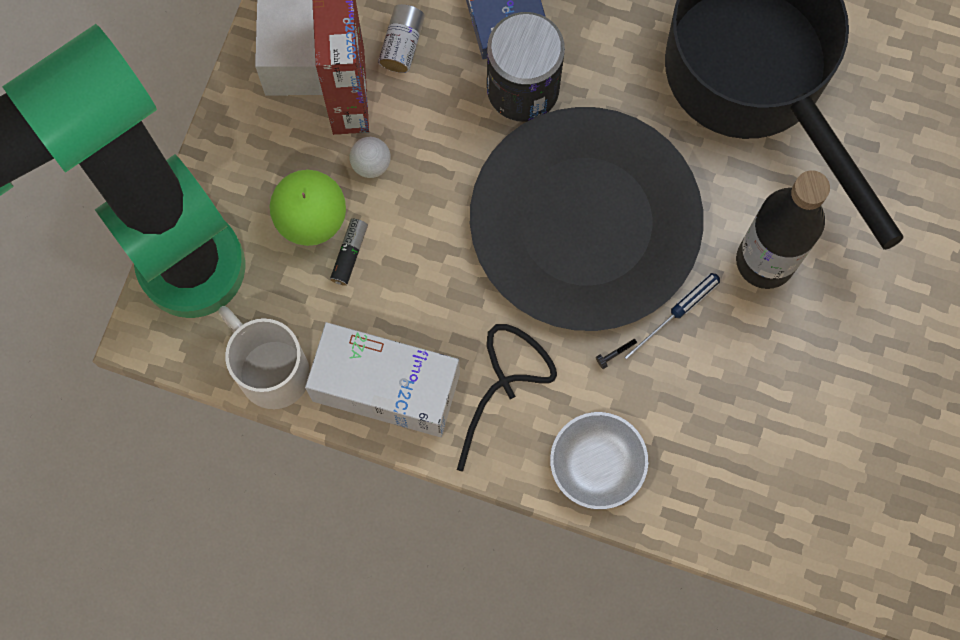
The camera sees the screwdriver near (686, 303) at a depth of 5.2 feet.
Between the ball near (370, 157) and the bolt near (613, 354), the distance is 1.0 feet.
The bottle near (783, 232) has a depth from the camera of 4.8 feet.
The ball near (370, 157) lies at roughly 5.3 feet from the camera.
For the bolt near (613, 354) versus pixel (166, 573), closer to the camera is the bolt near (613, 354).
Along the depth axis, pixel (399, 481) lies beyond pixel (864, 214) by 2.8 feet.
